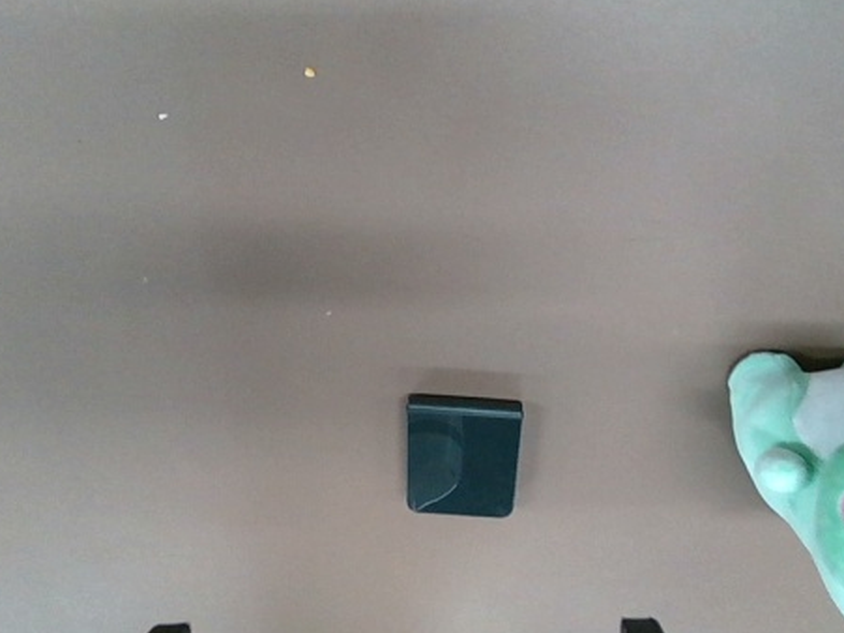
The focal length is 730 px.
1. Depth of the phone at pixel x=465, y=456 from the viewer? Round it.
0.46 metres
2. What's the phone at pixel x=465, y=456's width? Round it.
0.07 metres
